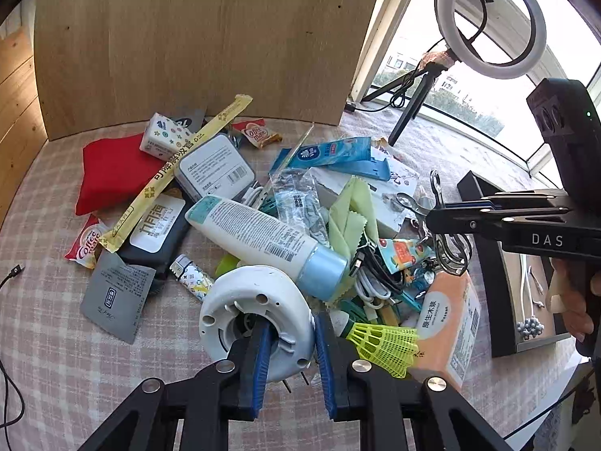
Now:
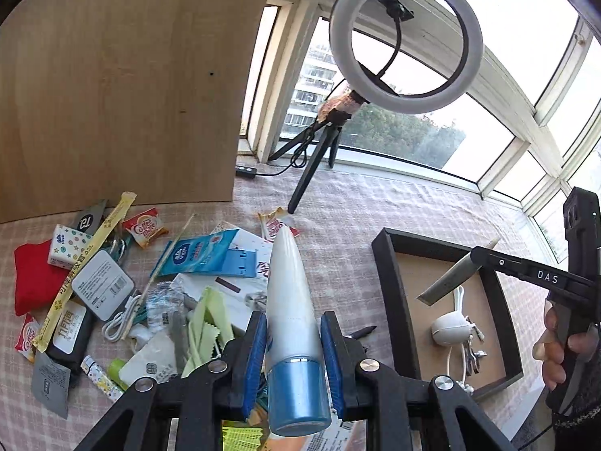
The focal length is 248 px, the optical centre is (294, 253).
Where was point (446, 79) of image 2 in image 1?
[513, 59]
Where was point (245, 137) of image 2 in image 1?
hidden
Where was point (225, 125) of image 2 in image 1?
[348, 52]
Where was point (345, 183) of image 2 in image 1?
[427, 133]
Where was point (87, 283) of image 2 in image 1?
[200, 165]
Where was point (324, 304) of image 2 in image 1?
hidden
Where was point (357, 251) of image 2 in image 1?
[447, 188]
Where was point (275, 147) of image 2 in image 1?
[367, 91]
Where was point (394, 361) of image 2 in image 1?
[486, 289]
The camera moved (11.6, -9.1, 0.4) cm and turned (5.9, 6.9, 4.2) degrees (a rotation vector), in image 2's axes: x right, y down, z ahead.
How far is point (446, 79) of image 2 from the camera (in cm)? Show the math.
Same point in image 1: (513, 59)
Lens distortion: too large to triangulate
Depth ~ 39.3 cm
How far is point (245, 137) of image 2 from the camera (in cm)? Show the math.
Same point in image 1: hidden, so can't triangulate
Depth ~ 46.8 cm
